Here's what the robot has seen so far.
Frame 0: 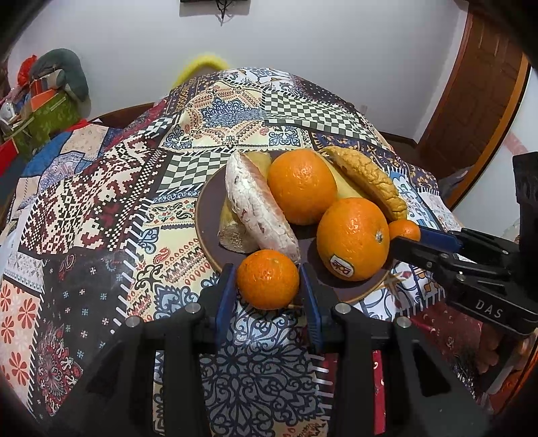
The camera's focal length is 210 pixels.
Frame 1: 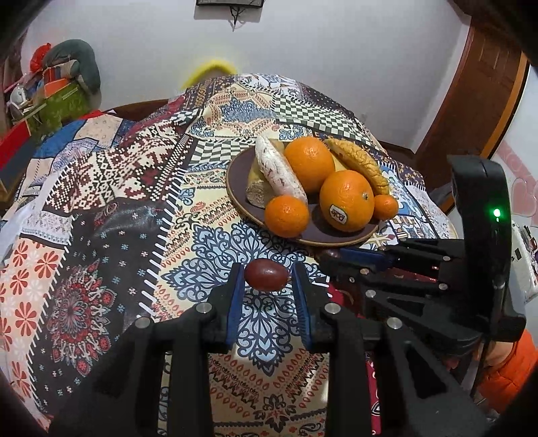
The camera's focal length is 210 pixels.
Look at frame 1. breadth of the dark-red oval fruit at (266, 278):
2.6 centimetres.
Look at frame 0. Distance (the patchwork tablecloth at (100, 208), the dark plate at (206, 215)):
11.4 centimetres.
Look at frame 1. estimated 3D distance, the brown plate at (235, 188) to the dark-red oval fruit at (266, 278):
12.9 centimetres.
